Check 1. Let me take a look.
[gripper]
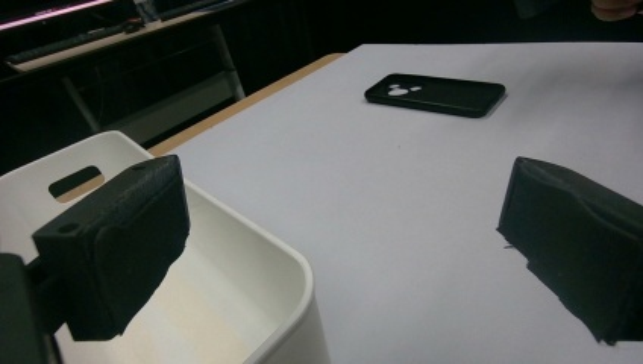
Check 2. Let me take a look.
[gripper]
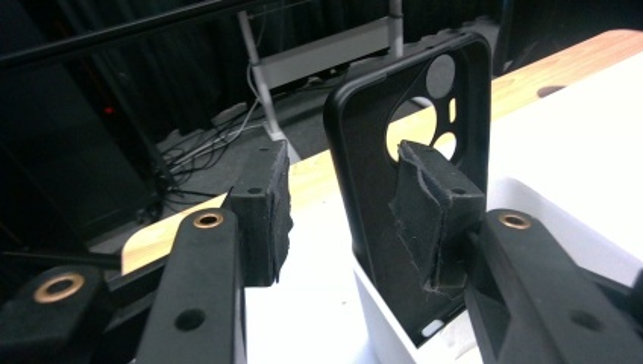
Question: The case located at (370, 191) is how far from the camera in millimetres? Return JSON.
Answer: {"estimate_mm": 126}

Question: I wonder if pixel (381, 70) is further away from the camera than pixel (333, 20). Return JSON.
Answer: {"estimate": false}

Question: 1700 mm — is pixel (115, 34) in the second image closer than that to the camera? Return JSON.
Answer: {"estimate": true}

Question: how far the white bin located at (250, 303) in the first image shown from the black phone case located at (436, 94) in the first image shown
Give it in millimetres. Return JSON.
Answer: {"estimate_mm": 354}

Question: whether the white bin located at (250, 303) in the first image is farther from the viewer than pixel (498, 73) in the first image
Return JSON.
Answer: {"estimate": false}

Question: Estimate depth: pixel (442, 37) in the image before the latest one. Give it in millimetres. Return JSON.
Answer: {"estimate_mm": 1161}

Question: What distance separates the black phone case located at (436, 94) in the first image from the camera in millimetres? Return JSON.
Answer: {"estimate_mm": 435}

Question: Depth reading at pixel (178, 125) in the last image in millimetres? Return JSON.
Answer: {"estimate_mm": 1827}

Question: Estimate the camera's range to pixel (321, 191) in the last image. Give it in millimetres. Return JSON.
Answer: {"estimate_mm": 350}

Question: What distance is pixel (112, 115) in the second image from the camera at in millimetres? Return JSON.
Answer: {"estimate_mm": 1169}

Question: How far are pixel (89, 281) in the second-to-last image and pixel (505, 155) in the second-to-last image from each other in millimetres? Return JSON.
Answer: {"estimate_mm": 331}

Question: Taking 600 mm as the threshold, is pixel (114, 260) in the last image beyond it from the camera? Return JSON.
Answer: {"estimate": true}

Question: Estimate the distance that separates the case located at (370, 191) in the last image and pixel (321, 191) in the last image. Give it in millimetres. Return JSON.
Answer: {"estimate_mm": 224}

